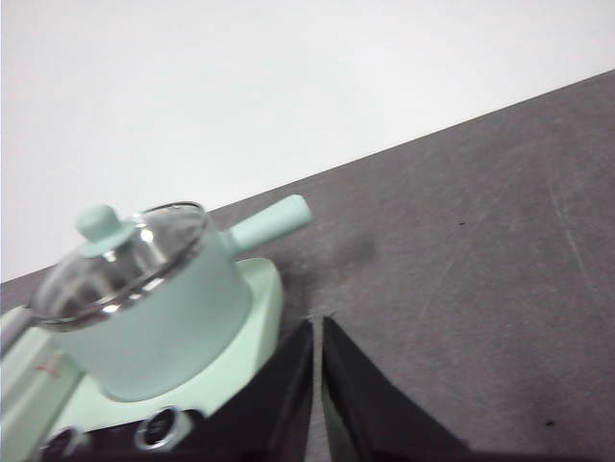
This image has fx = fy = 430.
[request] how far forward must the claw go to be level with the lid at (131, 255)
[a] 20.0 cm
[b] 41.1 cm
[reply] [a]
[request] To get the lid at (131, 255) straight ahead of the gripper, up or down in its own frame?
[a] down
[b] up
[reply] [a]
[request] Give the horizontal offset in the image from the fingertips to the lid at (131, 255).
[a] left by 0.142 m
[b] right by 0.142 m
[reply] [a]
